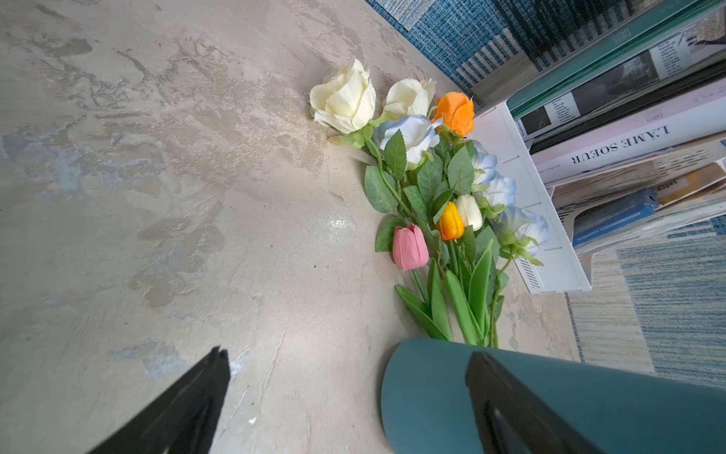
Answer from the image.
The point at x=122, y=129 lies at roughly 161 mm from the camera.
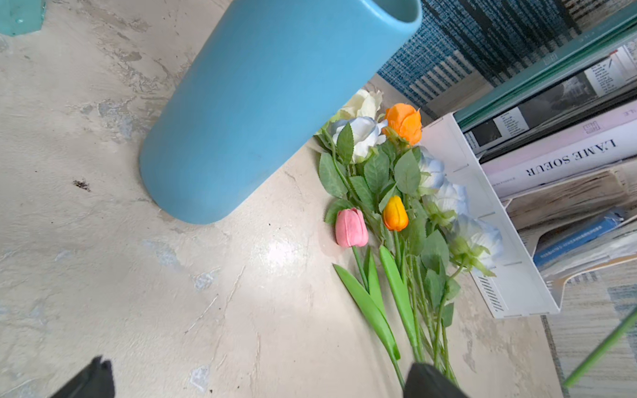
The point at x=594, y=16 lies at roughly 612 mm from the camera.
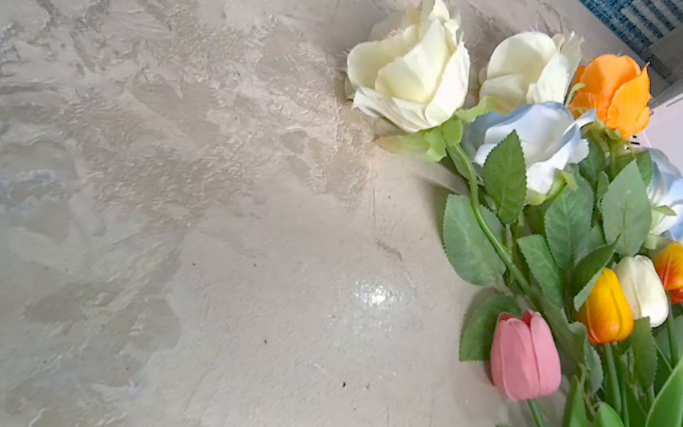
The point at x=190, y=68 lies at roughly 240 mm from the camera.
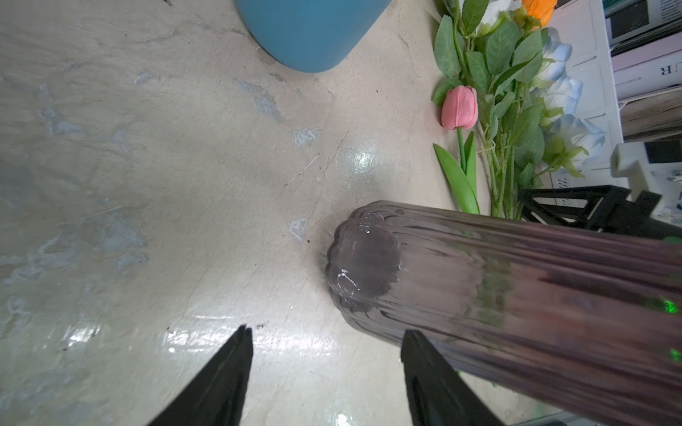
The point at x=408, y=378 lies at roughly 91 mm from the camera.
